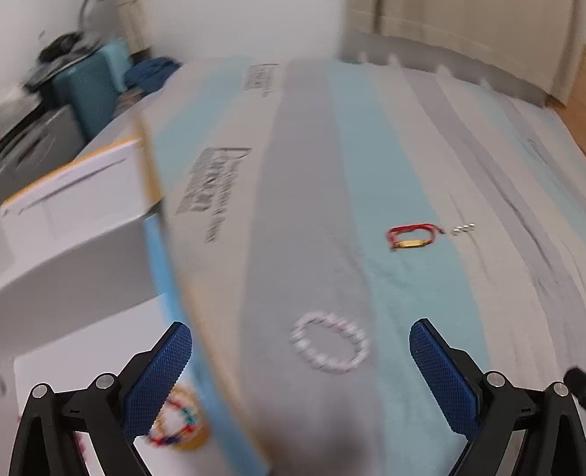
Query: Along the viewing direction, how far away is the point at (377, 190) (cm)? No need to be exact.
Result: 44
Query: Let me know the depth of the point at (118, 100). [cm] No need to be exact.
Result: 80
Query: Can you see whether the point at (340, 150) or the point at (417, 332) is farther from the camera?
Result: point at (340, 150)
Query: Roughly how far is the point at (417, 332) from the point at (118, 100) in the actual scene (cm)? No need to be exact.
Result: 117
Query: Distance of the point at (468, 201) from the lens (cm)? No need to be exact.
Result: 43
